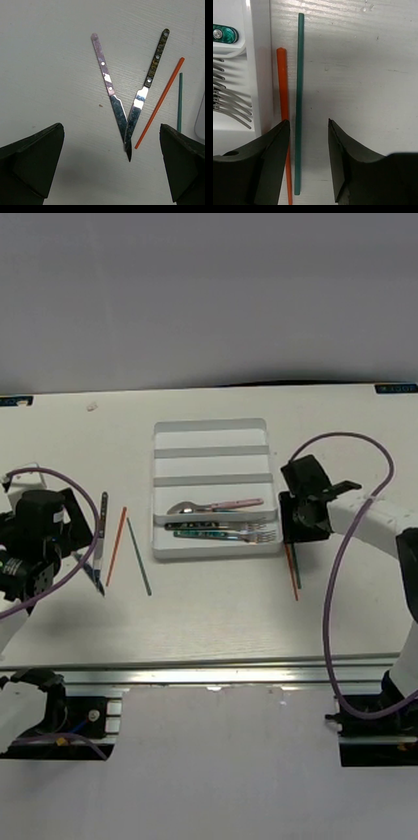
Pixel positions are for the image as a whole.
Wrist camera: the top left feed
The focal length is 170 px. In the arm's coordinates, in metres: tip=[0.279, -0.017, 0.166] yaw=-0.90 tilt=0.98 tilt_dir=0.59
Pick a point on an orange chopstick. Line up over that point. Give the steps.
Orange chopstick: at (160, 104)
Going straight down, the gripper lands at: (104, 125)
Gap right in the picture ≈ 0.100 m
Gap up in the picture ≈ 0.039 m
Picture right, in the arm's axes = (cos(yaw), sin(yaw)) = (cos(-0.90), sin(-0.90)) = (0.622, -0.783)
Picture up, in the arm's axes = (-sin(yaw), cos(yaw)) = (0.783, 0.622)
Move = gap right × picture right + gap up × picture up = 0.100 × (0.622, -0.783) + 0.039 × (0.783, 0.622) = (0.093, -0.054) m
Goal = tip + move = (0.279, -0.017) + (0.093, -0.054) = (0.372, -0.071) m
Length of the move = √(0.093² + (-0.054)²) = 0.108 m
Lined up already (within 0.02 m)? 0.108 ≥ 0.02, so no
